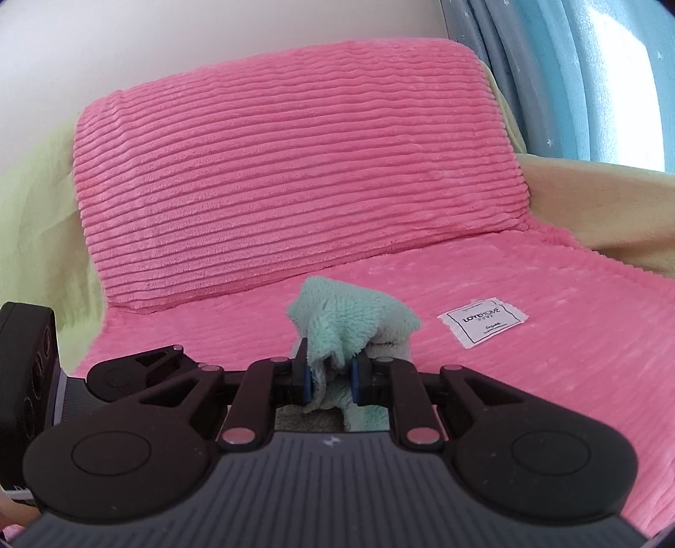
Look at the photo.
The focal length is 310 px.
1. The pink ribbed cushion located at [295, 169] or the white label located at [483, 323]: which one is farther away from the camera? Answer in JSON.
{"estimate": "pink ribbed cushion"}
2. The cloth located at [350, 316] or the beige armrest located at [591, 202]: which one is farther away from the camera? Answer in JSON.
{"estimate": "beige armrest"}
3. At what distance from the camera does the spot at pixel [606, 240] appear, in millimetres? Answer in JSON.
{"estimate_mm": 401}
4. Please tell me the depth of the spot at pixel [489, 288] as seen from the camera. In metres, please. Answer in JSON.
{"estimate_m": 0.392}
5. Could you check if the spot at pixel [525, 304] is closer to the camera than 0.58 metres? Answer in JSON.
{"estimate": true}
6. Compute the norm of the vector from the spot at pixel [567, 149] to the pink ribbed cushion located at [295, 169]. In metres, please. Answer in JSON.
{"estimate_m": 0.585}
